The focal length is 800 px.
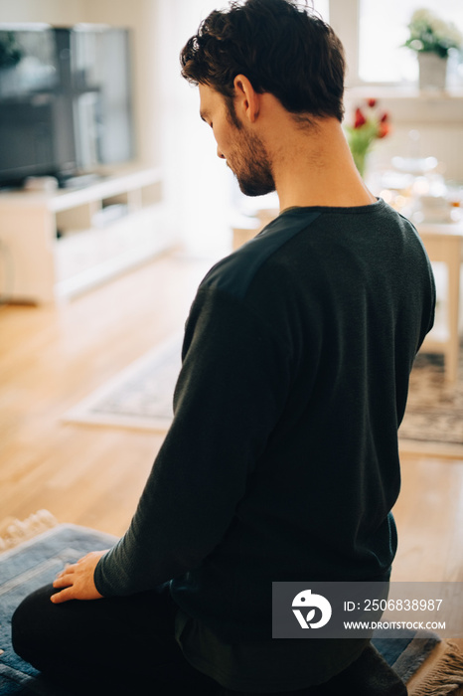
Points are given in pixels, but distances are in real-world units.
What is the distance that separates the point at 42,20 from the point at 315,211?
14.8 ft

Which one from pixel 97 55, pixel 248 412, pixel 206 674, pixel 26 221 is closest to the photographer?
pixel 248 412

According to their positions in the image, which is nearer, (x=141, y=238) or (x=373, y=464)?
(x=373, y=464)

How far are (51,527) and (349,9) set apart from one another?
430 centimetres

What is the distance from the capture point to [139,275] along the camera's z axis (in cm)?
480

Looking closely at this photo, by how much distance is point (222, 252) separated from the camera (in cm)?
543

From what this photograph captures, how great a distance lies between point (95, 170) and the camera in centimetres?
510

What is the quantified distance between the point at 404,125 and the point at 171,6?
172cm

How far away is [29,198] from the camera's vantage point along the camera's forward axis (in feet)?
13.2

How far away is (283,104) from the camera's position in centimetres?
94

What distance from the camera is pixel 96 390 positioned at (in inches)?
117

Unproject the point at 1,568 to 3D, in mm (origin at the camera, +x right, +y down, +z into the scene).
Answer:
(-537, 514, 1857)

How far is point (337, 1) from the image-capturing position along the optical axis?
518cm

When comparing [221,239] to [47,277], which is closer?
[47,277]

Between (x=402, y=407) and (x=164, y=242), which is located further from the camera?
(x=164, y=242)

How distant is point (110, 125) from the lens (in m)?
5.09

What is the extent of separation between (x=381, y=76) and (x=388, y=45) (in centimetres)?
21

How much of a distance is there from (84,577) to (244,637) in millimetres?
278

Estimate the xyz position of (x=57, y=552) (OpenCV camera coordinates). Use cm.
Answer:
(-42, 49, 191)

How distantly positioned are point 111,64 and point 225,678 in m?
4.63

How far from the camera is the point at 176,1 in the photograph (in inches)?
203

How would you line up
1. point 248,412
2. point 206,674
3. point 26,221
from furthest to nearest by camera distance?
point 26,221
point 206,674
point 248,412

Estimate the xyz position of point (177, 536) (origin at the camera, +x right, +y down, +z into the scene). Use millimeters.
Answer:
(-67, 233, 983)
